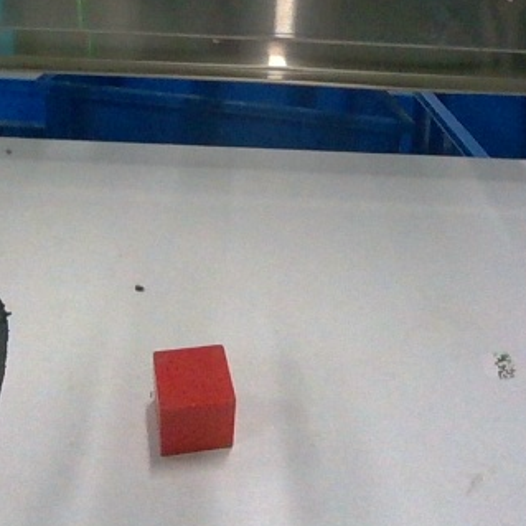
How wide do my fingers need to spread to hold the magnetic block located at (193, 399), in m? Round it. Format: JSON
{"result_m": 0.04}
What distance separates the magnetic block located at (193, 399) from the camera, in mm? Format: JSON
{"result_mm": 299}
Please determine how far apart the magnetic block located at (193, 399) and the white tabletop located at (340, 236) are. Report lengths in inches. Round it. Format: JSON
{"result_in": 8}
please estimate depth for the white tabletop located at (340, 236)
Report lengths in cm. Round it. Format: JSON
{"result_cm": 47}
